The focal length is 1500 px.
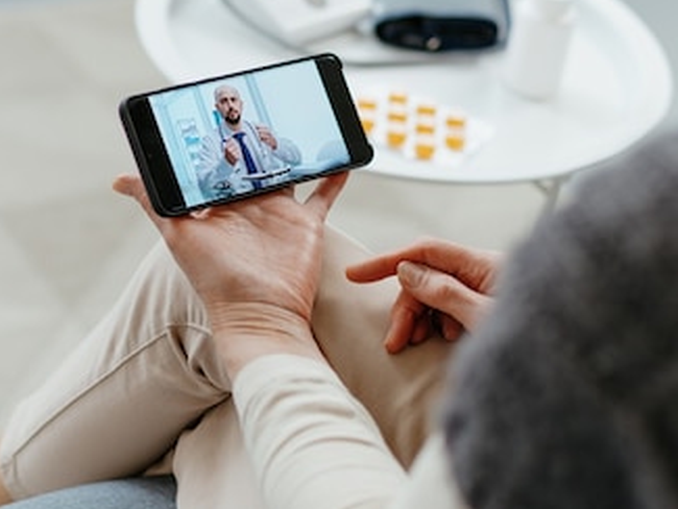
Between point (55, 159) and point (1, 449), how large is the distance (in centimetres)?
80

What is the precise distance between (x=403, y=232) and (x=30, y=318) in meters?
0.49

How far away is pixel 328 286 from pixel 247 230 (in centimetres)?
7

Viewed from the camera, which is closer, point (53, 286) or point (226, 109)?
point (226, 109)

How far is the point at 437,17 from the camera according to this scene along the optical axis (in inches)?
61.7

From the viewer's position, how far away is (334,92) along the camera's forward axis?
1.21 m

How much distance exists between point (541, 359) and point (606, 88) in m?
1.08

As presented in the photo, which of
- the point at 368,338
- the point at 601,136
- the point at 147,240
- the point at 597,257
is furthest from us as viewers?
the point at 147,240

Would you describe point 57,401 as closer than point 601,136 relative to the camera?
Yes

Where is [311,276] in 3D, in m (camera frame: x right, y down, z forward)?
(-0.02, 0.01, 1.02)

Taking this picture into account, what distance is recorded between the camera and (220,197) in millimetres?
1088

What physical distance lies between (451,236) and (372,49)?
380 millimetres

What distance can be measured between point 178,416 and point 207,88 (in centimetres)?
26

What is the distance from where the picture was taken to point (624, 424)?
0.57m

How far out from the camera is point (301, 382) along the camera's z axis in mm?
889

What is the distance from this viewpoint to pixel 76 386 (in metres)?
1.12

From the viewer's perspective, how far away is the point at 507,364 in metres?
0.59

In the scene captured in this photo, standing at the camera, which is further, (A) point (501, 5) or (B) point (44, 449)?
(A) point (501, 5)

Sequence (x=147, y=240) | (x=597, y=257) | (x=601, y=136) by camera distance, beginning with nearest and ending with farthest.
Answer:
(x=597, y=257), (x=601, y=136), (x=147, y=240)

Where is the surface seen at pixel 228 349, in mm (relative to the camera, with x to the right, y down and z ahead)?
(-68, 59, 927)

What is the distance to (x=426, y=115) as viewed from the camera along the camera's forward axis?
149 cm

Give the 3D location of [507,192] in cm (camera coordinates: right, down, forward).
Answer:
(23, -8, 202)

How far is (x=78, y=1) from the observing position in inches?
88.9
